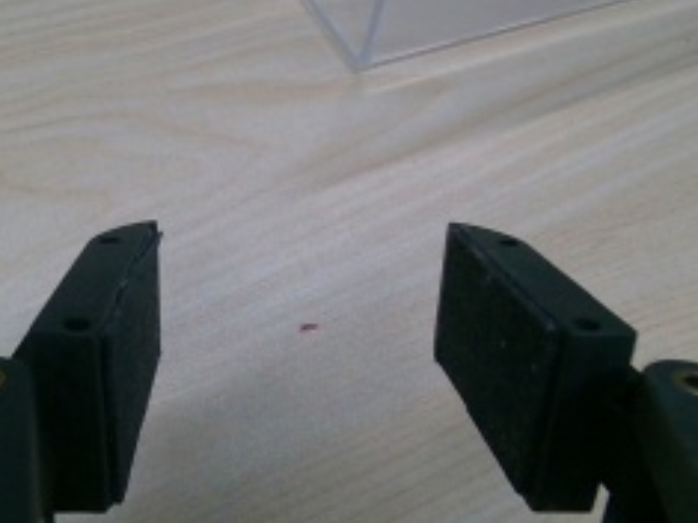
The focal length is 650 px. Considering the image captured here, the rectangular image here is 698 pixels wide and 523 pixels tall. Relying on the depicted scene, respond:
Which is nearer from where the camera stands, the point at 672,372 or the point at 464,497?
the point at 672,372

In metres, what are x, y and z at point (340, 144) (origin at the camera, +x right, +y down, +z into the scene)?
(-0.003, -0.030, 0.167)

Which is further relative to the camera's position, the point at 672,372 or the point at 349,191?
the point at 349,191

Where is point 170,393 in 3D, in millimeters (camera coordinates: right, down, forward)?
(-35, 26, 124)

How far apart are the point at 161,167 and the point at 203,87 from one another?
2.9 centimetres

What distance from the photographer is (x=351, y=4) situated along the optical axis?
0.642 feet

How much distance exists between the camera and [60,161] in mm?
147

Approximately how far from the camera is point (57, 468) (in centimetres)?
7.0

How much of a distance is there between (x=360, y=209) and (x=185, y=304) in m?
0.05

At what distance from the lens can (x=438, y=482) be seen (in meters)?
0.13

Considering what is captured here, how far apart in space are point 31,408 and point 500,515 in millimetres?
95

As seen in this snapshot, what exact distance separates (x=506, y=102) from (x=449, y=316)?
0.11 metres

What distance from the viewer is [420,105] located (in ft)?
0.59

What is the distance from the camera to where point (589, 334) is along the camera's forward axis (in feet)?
0.24

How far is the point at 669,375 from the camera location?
7.4 centimetres

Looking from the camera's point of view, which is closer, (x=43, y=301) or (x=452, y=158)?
(x=43, y=301)

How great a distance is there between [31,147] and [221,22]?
0.219 ft

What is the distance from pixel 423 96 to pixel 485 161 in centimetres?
2.6

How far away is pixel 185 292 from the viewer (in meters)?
0.14

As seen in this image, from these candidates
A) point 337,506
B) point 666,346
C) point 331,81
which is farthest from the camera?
point 331,81

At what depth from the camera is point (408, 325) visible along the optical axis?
143mm

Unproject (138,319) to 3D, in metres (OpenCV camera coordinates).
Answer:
(-0.029, 0.008, 0.084)

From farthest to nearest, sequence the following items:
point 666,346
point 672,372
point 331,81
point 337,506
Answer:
1. point 331,81
2. point 666,346
3. point 337,506
4. point 672,372
